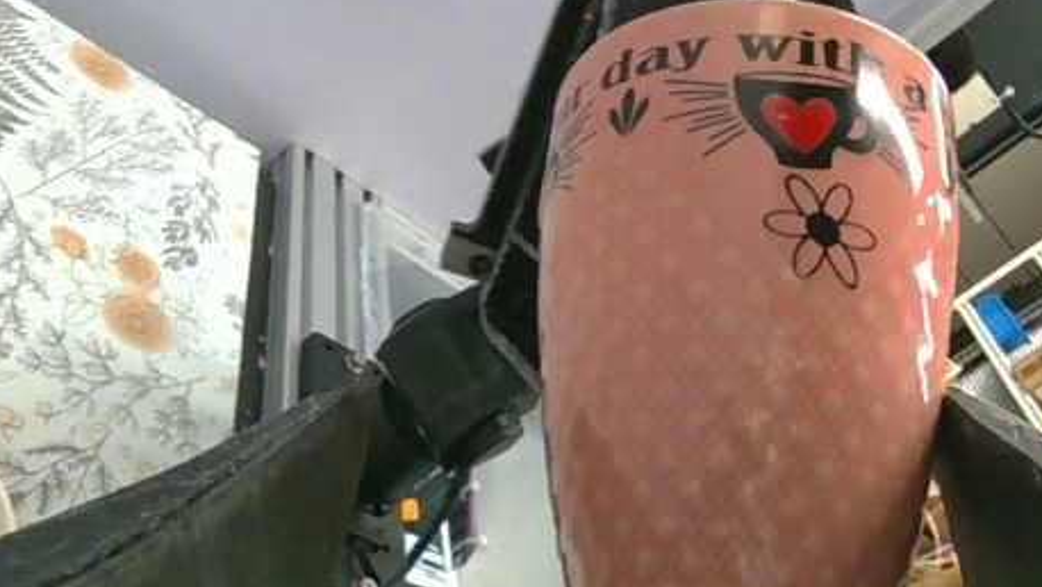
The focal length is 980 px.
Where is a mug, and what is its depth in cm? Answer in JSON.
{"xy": [747, 160], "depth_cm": 12.2}
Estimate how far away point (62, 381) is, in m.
0.473
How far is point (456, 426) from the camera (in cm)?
52.5
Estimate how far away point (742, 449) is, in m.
0.114
